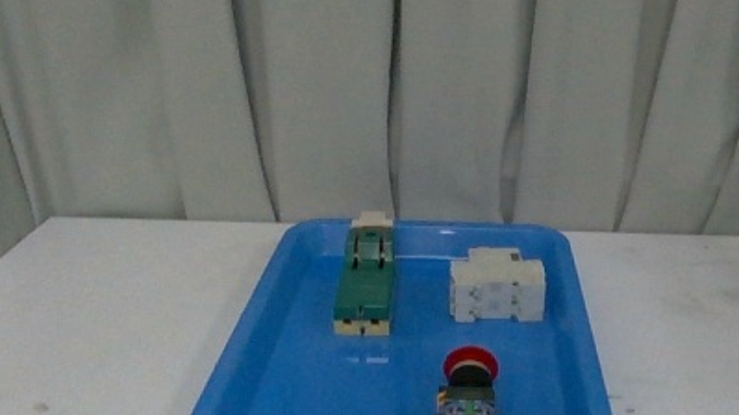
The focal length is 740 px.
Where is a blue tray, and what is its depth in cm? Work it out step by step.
Location: (293, 404)
Edges: (231, 337), (597, 357)
Apparent span = √((597 − 231)² + (357 − 337)²) = 367 px
Real span ≈ 26.3 cm
Depth = focal length × real span / apparent span = 740 × 26.3 / 367 = 53.0 cm
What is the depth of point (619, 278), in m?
0.680
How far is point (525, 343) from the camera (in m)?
0.588
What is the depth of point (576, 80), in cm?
65.4
